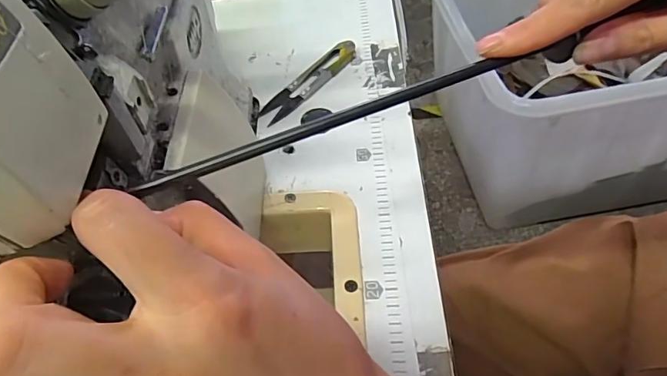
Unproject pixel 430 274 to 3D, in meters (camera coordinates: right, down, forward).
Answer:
(0.055, 0.049, 0.288)

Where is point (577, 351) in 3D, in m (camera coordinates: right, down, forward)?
(0.186, 0.125, 0.395)

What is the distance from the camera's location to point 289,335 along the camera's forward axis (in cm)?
15.2

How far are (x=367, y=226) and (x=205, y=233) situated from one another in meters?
0.146

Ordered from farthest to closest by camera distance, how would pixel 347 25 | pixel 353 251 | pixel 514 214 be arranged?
pixel 514 214 → pixel 347 25 → pixel 353 251

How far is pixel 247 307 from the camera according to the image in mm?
141

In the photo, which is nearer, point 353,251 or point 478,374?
point 353,251

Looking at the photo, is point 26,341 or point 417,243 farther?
point 417,243

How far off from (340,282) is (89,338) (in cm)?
17.9

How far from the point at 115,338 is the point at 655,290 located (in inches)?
16.30

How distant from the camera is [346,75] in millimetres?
391

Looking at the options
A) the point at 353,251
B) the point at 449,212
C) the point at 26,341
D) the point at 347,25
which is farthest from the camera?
the point at 449,212

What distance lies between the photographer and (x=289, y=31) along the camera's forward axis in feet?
1.392

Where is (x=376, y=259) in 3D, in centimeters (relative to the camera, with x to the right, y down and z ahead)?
(2.5, 4.2, 29.6)

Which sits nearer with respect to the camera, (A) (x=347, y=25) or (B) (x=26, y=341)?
(B) (x=26, y=341)

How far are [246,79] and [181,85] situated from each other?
0.502ft

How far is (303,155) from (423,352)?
152mm

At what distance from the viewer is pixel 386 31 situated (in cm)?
41.7

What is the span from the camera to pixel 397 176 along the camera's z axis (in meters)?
0.330

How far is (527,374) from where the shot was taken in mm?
403

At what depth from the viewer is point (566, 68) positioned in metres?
1.079

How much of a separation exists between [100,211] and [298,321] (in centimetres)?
6.8

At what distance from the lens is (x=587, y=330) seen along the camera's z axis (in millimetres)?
398
